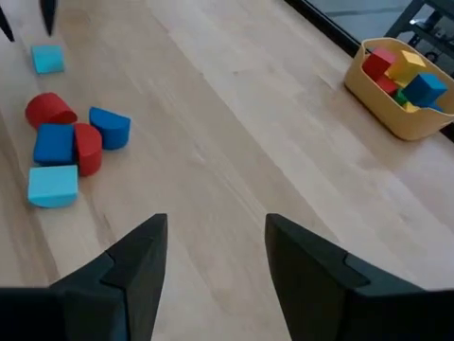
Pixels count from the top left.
**What is the projected distance from the fingertips to the red block seen at (87,134) along the approach direction?**
Projected onto the approach axis, the distance from the fingertips to the red block seen at (87,134) comes to 163 millimeters.

**Tell me which way, left or right, the TCP should go for the red block seen at (87,134).**
With respect to the fingers, the red block seen at (87,134) is located on the left.

